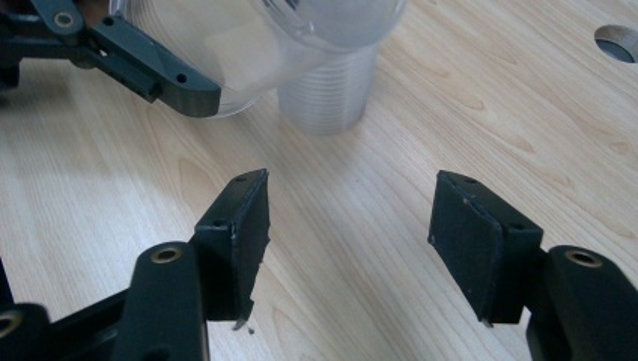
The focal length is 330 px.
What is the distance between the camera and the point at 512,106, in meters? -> ~0.27 meters
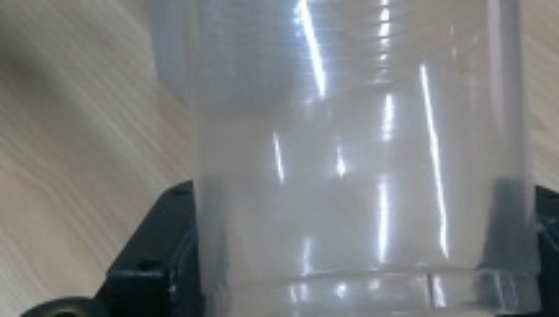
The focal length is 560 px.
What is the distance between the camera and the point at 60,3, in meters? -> ~0.31 meters
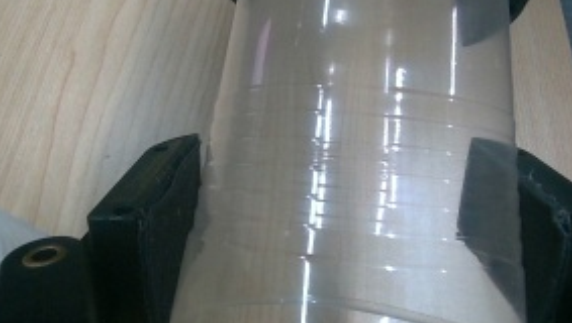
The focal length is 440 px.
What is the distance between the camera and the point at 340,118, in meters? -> ~0.08 meters
